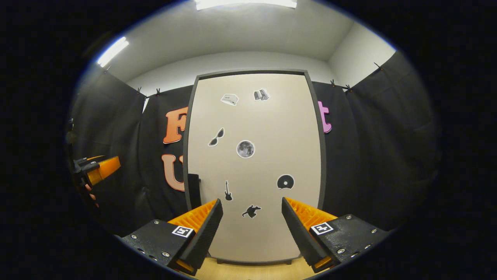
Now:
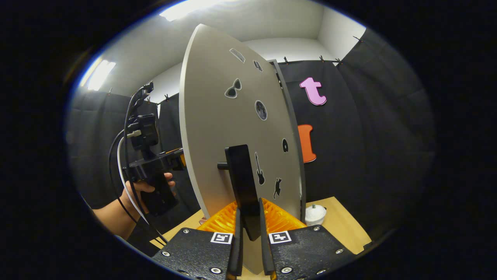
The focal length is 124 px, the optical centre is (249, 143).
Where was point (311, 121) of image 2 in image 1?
hidden
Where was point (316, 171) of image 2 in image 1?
hidden
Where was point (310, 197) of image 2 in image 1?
hidden
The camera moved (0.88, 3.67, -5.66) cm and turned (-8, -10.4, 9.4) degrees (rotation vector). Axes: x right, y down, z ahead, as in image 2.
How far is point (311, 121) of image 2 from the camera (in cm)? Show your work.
In image 1: hidden, so can't triangulate
Estimated depth ≈ 83.8 cm
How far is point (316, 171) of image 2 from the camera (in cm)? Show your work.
In image 1: hidden, so can't triangulate
Estimated depth ≈ 81.0 cm
